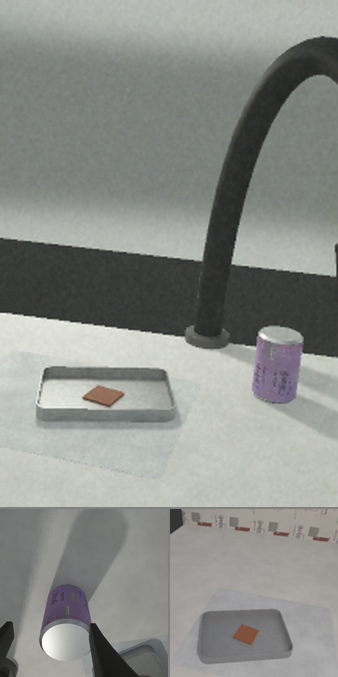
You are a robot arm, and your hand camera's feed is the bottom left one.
Taking depth into account, the can near <66, 624> and the point at <100, 509> are 6.8 in apart.
The point at <100, 509> appears at a camera distance of 10.3 in.
Along the camera's viewing axis, the point at <127, 522> is 10.8 in out.
